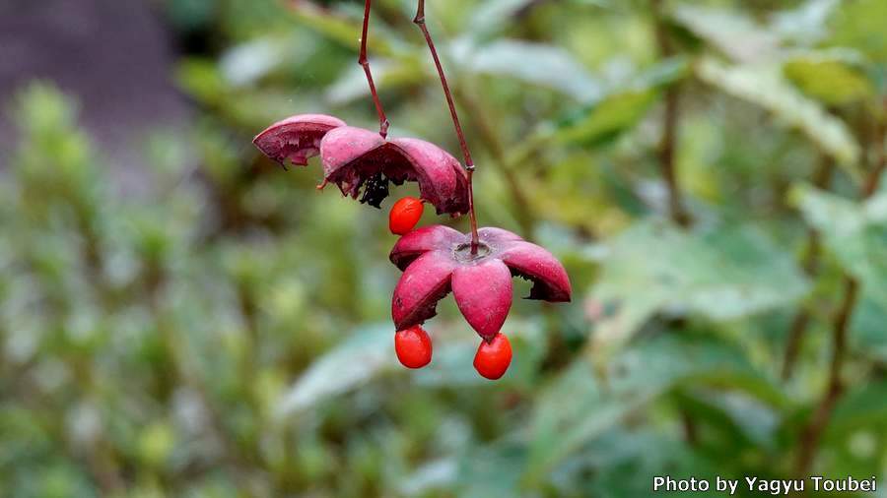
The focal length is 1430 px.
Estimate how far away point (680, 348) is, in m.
0.274
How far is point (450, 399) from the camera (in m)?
0.387
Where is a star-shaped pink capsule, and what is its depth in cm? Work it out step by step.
Pixel: (368, 159)
Edges: (261, 132), (466, 187)
Size in pixels = √((466 - 261)² + (187 - 132)²) = 212 px
Real size ≈ 2.8 cm
Depth = focal length × real size / size in pixels = 1430 × 2.8 / 212 = 18.9 cm
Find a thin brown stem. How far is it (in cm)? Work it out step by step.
Pixel: (811, 273)
Edges: (787, 379), (827, 156)
Size in pixels = √((827 - 787)² + (379 - 156)²) = 227 px
Real size ≈ 4.9 cm
Depth = focal length × real size / size in pixels = 1430 × 4.9 / 227 = 30.9 cm
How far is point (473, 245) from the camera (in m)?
0.187
